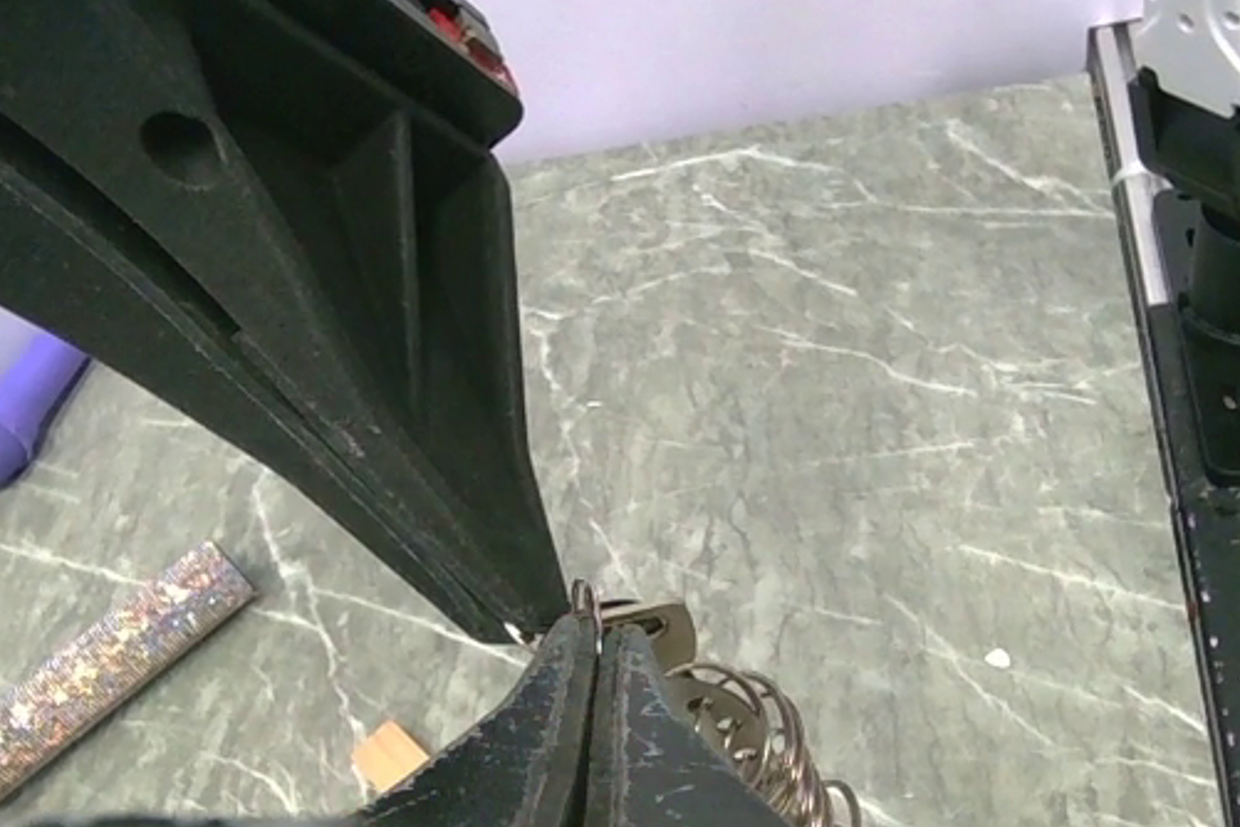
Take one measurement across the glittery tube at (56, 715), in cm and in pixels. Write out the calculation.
True span ≈ 4.0 cm
Endpoints: (27, 676), (75, 742)
Apparent span = sqrt((75 - 27)^2 + (742 - 676)^2) = 82 px
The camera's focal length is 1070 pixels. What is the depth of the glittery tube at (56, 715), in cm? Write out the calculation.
Distance from the camera = focal length * true span / apparent span = 1070 * 4.0 / 82 = 52.2 cm
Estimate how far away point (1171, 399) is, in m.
0.482
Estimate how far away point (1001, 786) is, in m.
0.397
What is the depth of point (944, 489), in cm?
49.0
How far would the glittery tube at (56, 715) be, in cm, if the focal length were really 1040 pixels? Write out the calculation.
Distance from the camera = focal length * true span / apparent span = 1040 * 4.0 / 82 = 50.7 cm
